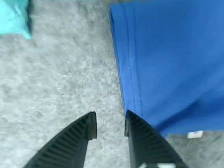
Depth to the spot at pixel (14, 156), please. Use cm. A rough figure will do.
About 21 centimetres from the camera.
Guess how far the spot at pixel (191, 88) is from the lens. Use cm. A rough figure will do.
Looks like 18 centimetres.
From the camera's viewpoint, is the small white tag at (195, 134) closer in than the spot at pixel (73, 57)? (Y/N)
N
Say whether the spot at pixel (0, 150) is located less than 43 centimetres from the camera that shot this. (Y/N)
Y
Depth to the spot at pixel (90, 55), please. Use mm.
About 176 millimetres from the camera.
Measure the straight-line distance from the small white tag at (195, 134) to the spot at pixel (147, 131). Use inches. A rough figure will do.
Approximately 5 inches.
